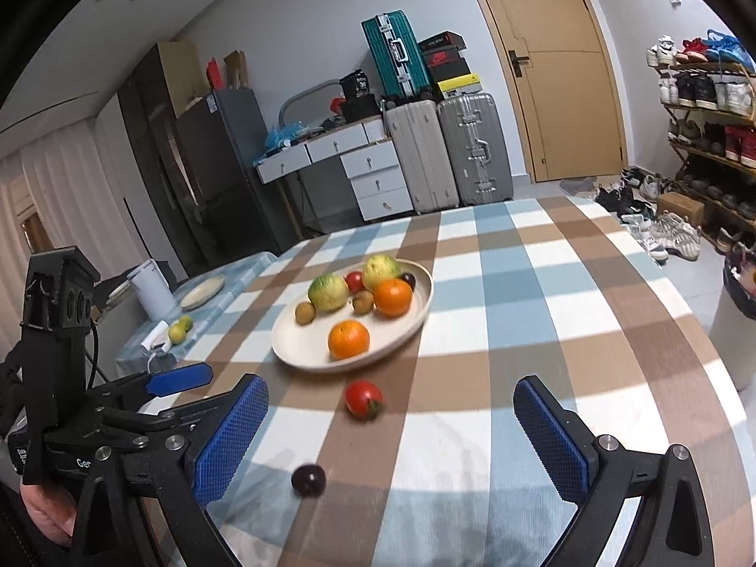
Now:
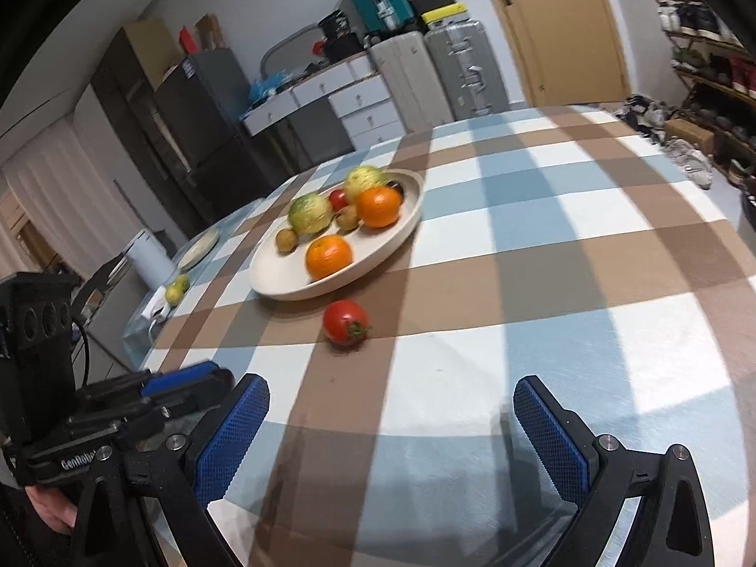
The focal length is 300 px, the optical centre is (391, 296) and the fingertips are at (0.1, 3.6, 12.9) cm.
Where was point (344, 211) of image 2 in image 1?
[362, 296]
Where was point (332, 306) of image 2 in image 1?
[353, 385]
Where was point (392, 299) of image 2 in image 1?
[403, 382]
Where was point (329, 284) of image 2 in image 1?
[350, 365]
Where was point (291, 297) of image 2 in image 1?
[314, 370]
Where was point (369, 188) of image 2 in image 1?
[386, 279]
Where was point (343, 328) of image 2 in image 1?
[364, 405]
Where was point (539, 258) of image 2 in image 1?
[524, 355]
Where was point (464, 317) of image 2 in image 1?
[460, 402]
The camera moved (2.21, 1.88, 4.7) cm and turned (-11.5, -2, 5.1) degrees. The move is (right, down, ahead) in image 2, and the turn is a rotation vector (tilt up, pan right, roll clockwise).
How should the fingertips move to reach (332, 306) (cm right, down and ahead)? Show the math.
Match in image 1: (353, 385)
Lens distortion: small
With the camera's turn undone = (353, 385) rotated by (11.5, 2, -5.1) degrees = (370, 325)
Shift in x = 370 − 332 = 38 px
Pixels from centre = 370 − 391 = -21 px
Depth = (focal length × move right − pixels from centre × move ahead) ÷ shift = (300 × 2.21 − (-21) × 4.7) ÷ 38 = (663 − (-98.7)) ÷ 38 = 761.7 ÷ 38 = 20.0 cm
Right of the camera = (x − centre x) × depth ÷ focal length = (332 − 391) × 20.0 ÷ 300 = -3.9 cm
Down from the camera = (y − centre y) × depth ÷ focal length = (306 − 296) × 20.0 ÷ 300 = 0.7 cm
From the fingertips = (right, down, depth) − fingertips = (-3.9, 0.7, 20.0) − (0.1, 3.6, 12.9) = (-4.0, -2.9, 7.1) cm
Would closing now pinch that exact spot? no
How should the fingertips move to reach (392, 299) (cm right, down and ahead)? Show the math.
Match in image 1: (403, 382)
Lens distortion: small
With the camera's turn undone = (403, 382) rotated by (11.5, 2, -5.1) degrees = (418, 318)
Shift in x = 418 − 392 = 26 px
Pixels from centre = 418 − 391 = 27 px
Depth = (focal length × move right − pixels from centre × move ahead) ÷ shift = (300 × 2.21 − 27 × 4.7) ÷ 26 = (663 − 126.9) ÷ 26 = 536.1 ÷ 26 = 20.6 cm
Right of the camera = (x − centre x) × depth ÷ focal length = (392 − 391) × 20.6 ÷ 300 = 0.1 cm
Down from the camera = (y − centre y) × depth ÷ focal length = (299 − 296) × 20.6 ÷ 300 = 0.2 cm
From the fingertips = (right, down, depth) − fingertips = (0.1, 0.2, 20.6) − (0.1, 3.6, 12.9) = (0.0, -3.4, 7.7) cm
Would closing now pinch that exact spot? no
